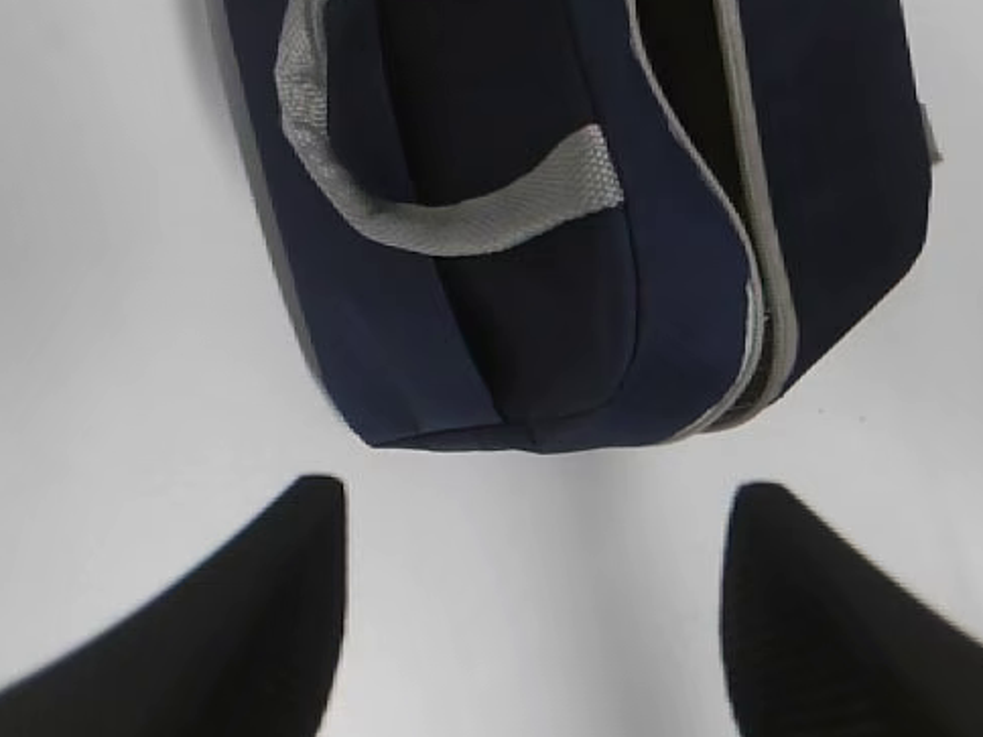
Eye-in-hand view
<question>Am I to the right of the grey strap handle near (x=409, y=208), meaning I should slide left? Reply YES or NO.</question>
<answer>YES.</answer>
<question>would 50 cm of forward travel leave the gripper short of the grey strap handle near (x=409, y=208)
Reply YES or NO.</question>
<answer>NO.</answer>
